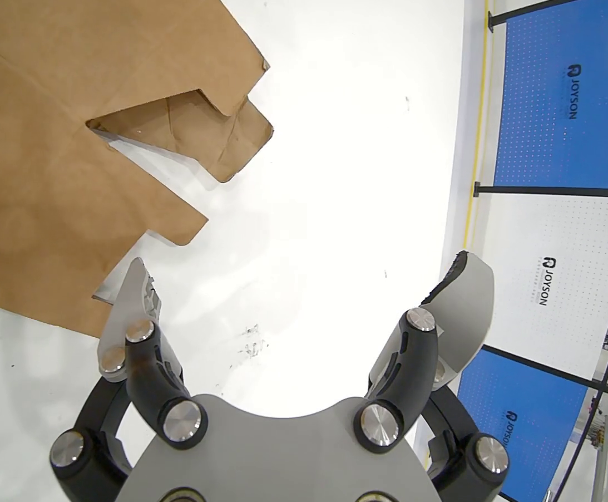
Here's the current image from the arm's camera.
[request] How much more distant from the viewpoint is the surface at (316, 18) than the surface at (193, 289)?
[reply] The surface at (316, 18) is 24 millimetres farther back.
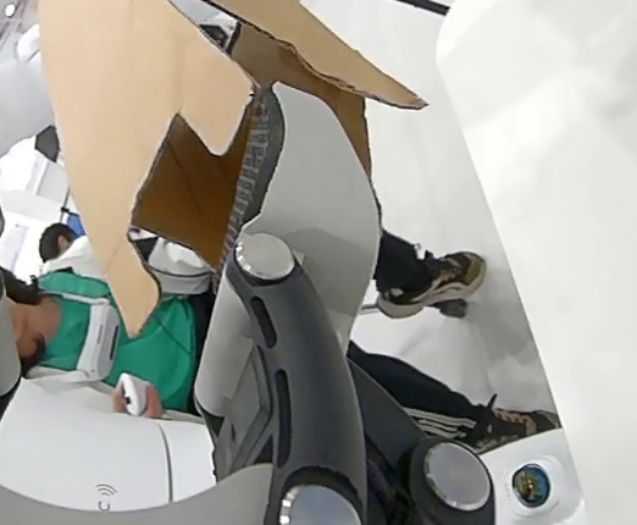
[request] How much more distant from the viewpoint is the surface at (389, 278) than the surface at (311, 341)?
[reply] The surface at (389, 278) is 1217 millimetres farther back.
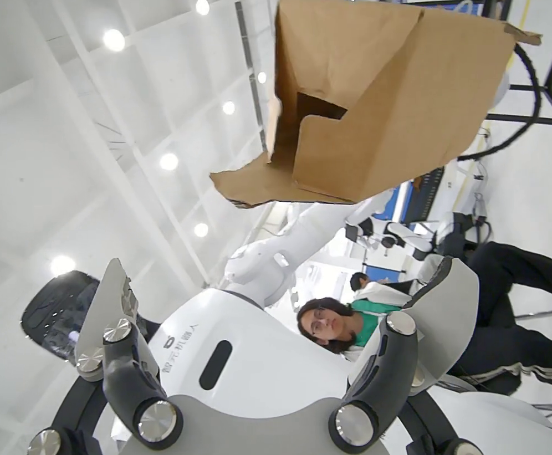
[request] How much more distant from the viewpoint is the surface at (502, 252) than the surface at (377, 109)?
[reply] The surface at (502, 252) is 775 millimetres farther back.
